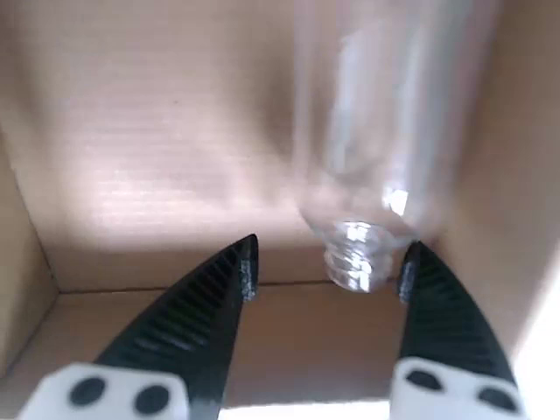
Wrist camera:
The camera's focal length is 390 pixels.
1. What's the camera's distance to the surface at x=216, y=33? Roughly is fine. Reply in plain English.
The distance from the camera to the surface at x=216, y=33 is 0.12 metres.
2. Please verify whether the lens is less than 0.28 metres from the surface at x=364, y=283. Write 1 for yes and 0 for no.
1
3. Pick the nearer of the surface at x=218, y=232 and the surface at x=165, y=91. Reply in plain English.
Of the surface at x=218, y=232 and the surface at x=165, y=91, nearest the camera position is the surface at x=165, y=91.
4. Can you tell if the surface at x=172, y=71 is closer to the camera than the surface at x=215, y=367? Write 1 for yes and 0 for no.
0
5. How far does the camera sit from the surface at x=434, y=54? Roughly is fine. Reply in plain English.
The camera depth at the surface at x=434, y=54 is 0.12 metres.
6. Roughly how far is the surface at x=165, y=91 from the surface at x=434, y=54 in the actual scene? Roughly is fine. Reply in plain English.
The 3D distance between the surface at x=165, y=91 and the surface at x=434, y=54 comes to 0.08 metres.
